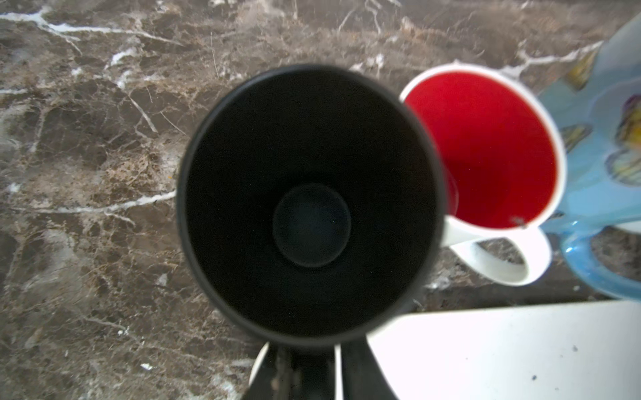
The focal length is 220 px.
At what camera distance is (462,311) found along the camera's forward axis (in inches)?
6.15

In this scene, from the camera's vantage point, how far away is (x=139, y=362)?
14.6 cm

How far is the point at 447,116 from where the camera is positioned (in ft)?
0.453

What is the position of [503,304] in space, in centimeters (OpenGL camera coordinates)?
(13.7, -7.1, -16.5)

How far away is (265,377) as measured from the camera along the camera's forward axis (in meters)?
0.064

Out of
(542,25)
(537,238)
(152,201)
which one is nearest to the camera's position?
(537,238)

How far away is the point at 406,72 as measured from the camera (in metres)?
0.218

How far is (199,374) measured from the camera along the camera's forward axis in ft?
0.479

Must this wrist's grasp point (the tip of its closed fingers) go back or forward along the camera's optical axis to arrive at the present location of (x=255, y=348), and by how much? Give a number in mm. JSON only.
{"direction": "forward", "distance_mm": 57}

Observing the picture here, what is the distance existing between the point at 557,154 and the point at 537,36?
228 millimetres

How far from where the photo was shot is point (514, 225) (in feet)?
0.324

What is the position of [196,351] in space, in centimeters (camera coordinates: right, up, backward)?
(-8.1, -9.4, -14.9)

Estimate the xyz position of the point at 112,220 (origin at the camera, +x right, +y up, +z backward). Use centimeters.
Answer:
(-15.5, -1.4, -16.9)

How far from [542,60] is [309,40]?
0.239m

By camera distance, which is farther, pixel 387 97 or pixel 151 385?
pixel 151 385

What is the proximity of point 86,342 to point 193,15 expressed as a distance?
0.275m

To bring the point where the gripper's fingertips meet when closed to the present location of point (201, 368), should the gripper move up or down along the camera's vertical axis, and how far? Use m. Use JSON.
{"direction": "down", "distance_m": 0.052}

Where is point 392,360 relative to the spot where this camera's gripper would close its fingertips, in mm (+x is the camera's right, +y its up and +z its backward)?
(50, -49, -55)

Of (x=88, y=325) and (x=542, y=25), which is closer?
(x=88, y=325)

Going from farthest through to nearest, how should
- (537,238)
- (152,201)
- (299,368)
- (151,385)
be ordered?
(152,201)
(151,385)
(537,238)
(299,368)

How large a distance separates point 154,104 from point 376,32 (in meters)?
0.222

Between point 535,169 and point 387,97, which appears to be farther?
point 535,169

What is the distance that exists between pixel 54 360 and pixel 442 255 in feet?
0.900

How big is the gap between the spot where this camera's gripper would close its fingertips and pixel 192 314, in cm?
10.8

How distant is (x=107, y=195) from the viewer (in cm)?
17.4

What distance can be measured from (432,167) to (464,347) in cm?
14.5

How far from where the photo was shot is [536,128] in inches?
4.46
